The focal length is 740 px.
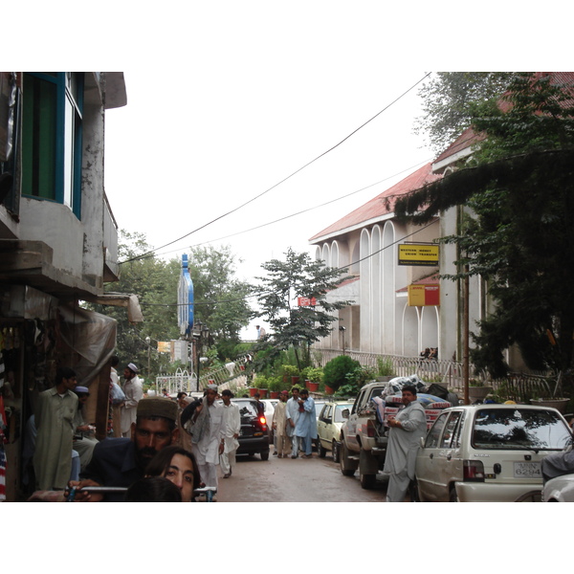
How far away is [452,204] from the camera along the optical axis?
10648 millimetres

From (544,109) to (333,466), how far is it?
30.2 feet

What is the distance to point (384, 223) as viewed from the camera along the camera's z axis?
1339 inches

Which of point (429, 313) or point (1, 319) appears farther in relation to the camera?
point (429, 313)

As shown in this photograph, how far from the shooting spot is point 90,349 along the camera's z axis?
12016 mm

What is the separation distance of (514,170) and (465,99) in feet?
72.4

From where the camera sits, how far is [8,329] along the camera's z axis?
27.9 ft

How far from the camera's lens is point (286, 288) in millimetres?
33375

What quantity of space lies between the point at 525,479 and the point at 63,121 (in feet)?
23.7

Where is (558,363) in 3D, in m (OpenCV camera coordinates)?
(6.21, 1.74, 17.02)

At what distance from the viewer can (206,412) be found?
40.7 ft

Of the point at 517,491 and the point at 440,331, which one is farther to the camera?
the point at 440,331

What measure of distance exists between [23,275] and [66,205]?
9.41 ft

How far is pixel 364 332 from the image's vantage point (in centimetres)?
3662

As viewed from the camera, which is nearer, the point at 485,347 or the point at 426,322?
the point at 485,347

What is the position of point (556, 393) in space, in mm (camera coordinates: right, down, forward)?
(5817, 2304, 16047)

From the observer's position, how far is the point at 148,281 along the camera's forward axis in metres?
47.4

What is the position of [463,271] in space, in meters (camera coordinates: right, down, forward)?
(5.23, -0.47, 22.03)

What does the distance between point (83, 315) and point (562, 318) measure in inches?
349

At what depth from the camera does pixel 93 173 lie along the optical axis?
12.8 m

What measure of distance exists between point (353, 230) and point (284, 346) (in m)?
7.92

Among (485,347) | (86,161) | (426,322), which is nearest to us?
(86,161)

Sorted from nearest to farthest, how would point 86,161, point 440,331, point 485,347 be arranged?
point 86,161
point 485,347
point 440,331
